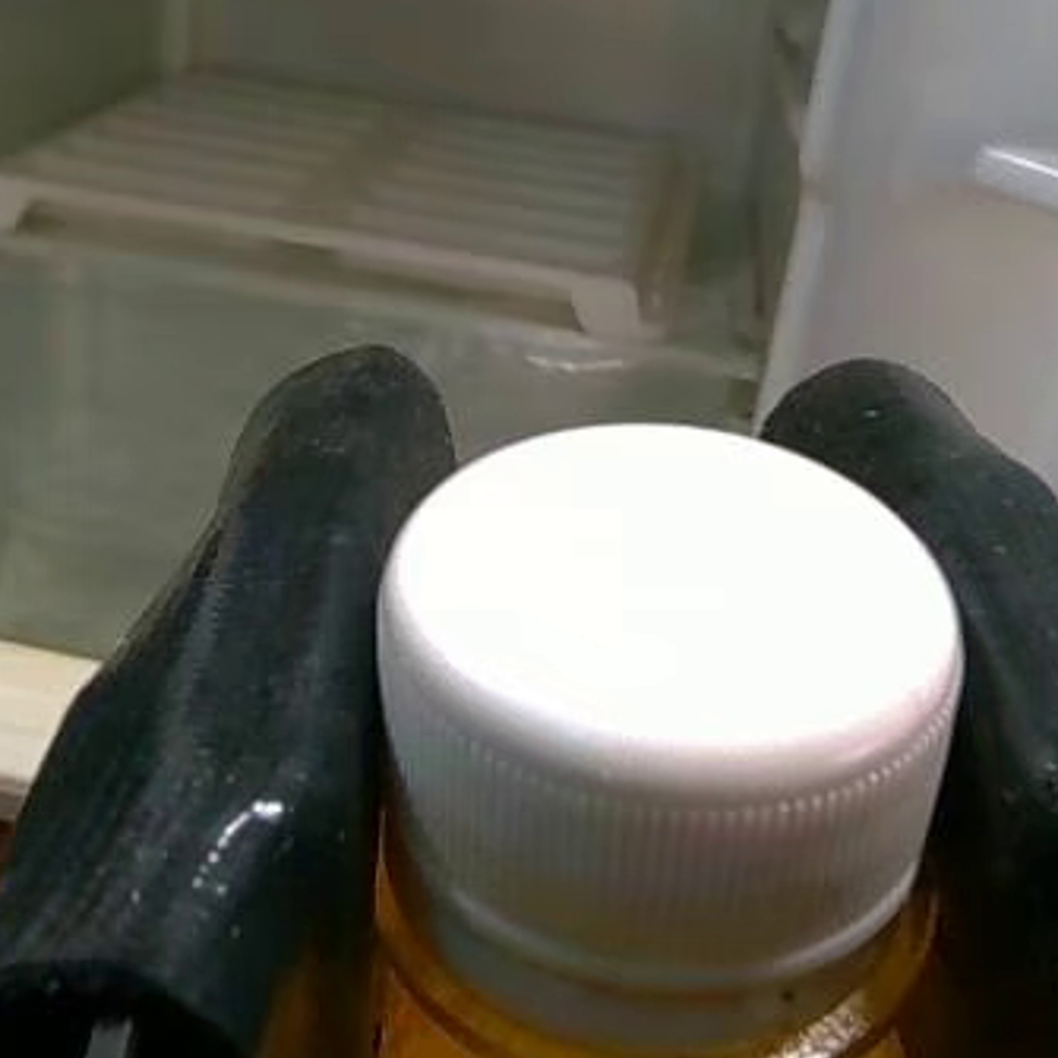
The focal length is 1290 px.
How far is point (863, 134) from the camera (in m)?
0.296
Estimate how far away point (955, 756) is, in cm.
6.4
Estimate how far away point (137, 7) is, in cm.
70.8
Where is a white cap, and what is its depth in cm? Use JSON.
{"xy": [671, 655], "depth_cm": 5.9}
